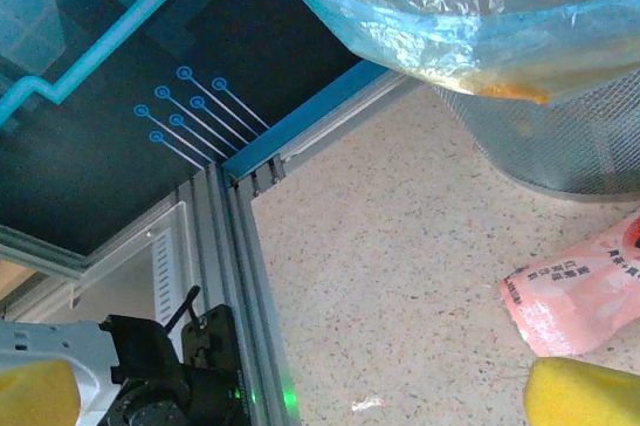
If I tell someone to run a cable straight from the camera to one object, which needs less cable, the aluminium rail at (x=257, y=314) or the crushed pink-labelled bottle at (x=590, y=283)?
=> the crushed pink-labelled bottle
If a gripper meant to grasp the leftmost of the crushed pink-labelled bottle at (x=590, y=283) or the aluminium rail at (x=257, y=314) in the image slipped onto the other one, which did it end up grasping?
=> the crushed pink-labelled bottle
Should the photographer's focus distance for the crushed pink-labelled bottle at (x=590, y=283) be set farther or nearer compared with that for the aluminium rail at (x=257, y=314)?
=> nearer
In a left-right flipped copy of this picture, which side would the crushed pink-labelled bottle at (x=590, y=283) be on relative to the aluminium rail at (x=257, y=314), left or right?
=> left
